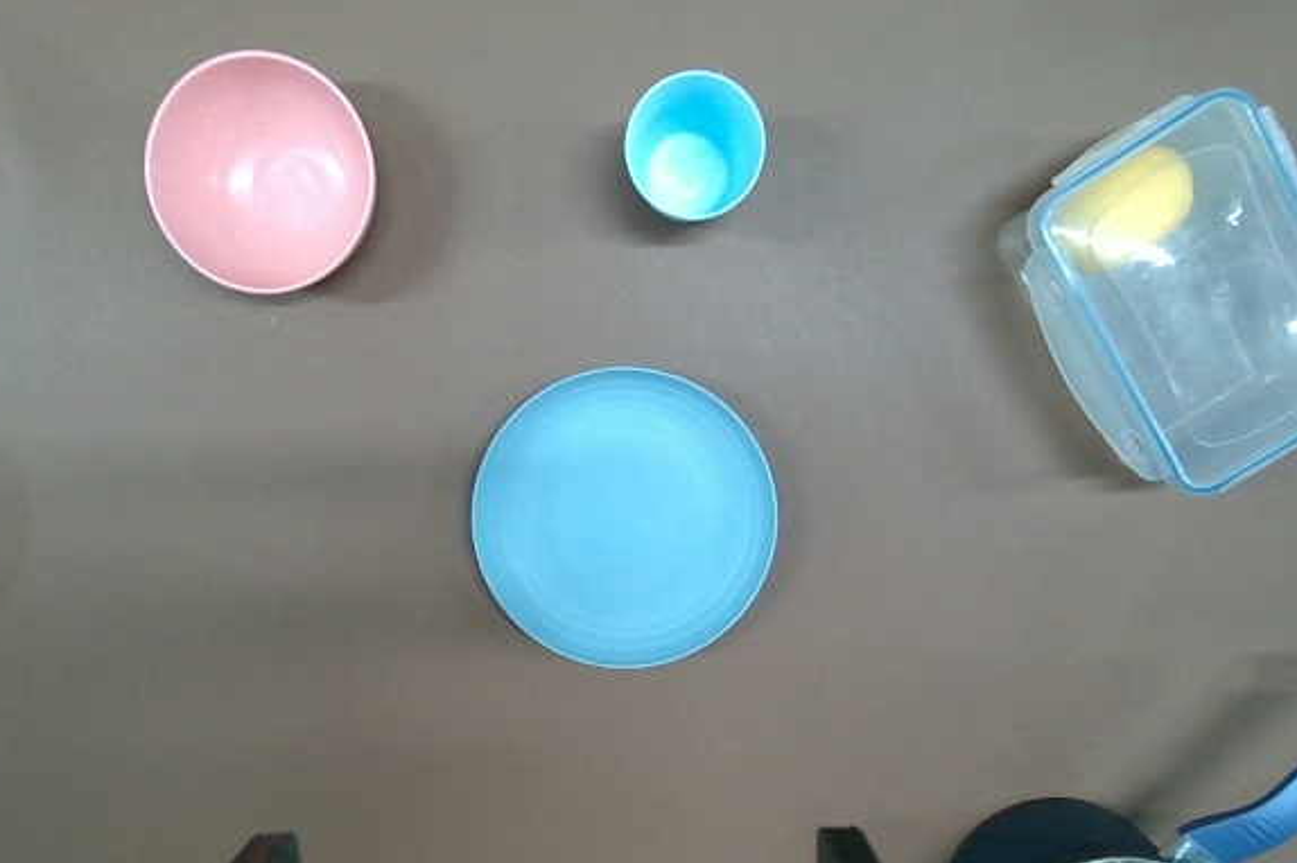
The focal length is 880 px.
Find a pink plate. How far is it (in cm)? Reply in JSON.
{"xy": [260, 157], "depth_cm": 53.9}
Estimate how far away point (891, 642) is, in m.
0.599
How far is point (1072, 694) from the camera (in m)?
0.600
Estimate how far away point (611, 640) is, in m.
0.596
